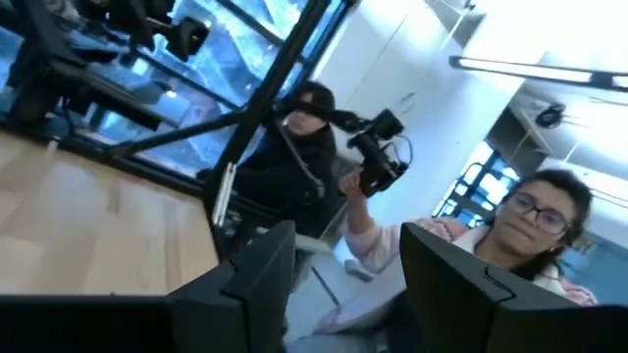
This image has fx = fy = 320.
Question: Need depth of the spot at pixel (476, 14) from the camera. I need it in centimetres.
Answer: 297.9

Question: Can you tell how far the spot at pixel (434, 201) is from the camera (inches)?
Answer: 132.2

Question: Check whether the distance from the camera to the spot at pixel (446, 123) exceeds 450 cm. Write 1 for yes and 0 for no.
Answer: 0

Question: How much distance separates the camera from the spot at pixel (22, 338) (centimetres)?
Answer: 3.7

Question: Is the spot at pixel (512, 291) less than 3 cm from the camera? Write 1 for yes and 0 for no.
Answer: 0

